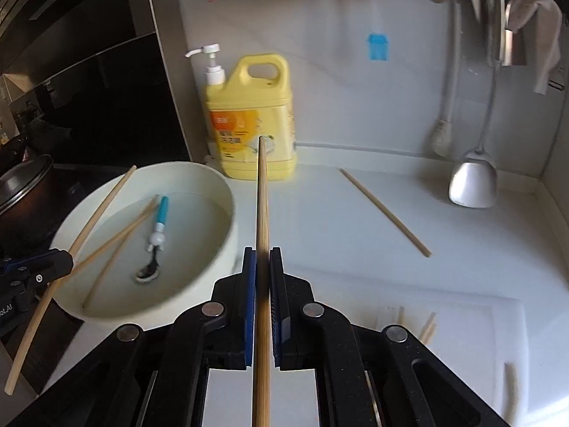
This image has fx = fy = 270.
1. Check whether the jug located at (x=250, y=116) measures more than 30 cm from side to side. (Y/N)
N
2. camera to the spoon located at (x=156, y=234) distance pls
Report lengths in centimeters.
Around 35.2 cm
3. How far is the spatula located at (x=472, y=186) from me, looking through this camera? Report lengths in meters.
Around 0.333 m
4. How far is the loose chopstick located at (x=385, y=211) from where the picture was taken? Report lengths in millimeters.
Around 381 mm
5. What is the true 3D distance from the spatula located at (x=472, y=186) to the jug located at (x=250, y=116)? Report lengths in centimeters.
Around 38.1 cm
